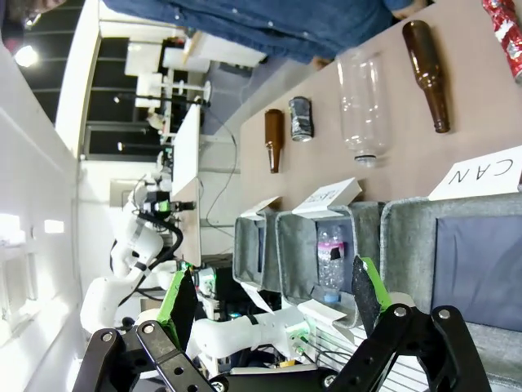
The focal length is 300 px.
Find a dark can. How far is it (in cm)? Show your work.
Pixel: (299, 105)
Edge pixels: (299, 96), (303, 141)
Apparent size = sqrt((303 - 299)^2 + (141 - 96)^2) = 45 px
Real size ≈ 11.9 cm
Distance = focal length * real size / apparent size = 300 * 11.9 / 45 = 79.3 cm
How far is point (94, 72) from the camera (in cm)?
396.2
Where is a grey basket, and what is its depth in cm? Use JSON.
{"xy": [409, 220], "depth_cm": 41.8}
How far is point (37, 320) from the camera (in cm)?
223.5
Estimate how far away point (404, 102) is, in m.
0.478
